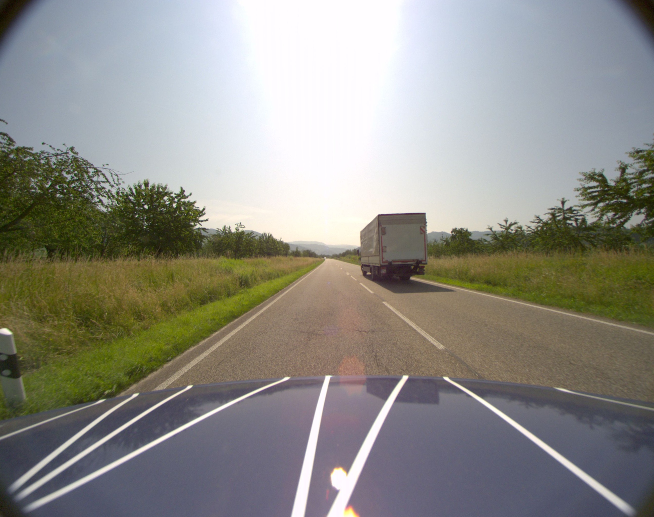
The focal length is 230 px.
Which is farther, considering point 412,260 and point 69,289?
point 412,260

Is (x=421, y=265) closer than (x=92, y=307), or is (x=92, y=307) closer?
(x=92, y=307)

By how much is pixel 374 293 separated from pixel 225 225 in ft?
161

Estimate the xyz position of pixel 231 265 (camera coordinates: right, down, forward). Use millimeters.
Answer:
(-6046, 295, 14310)

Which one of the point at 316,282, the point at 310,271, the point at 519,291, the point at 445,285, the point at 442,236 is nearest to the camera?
the point at 519,291

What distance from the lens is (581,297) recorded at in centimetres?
664

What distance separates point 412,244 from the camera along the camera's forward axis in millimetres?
10591

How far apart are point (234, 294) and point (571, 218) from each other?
82.3 feet

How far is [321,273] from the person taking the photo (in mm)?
25016

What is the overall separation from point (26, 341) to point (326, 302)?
23.2 ft

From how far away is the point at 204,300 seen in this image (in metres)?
8.39

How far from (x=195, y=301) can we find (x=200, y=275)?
199cm

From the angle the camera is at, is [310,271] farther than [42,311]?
Yes

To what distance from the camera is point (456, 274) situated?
14.8 meters

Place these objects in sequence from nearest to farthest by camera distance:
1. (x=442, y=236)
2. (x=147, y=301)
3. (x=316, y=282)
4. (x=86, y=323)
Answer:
(x=86, y=323) → (x=147, y=301) → (x=442, y=236) → (x=316, y=282)

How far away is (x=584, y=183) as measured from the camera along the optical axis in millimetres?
13324

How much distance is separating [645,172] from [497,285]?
852cm

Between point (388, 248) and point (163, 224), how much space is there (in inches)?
793

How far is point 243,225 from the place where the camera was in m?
37.5

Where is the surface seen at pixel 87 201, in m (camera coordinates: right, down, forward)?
(-10.73, -2.65, 10.24)

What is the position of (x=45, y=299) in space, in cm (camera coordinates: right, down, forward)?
(-596, 80, 484)

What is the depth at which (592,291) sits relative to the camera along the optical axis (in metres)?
7.20

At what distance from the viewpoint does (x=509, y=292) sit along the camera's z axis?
932cm
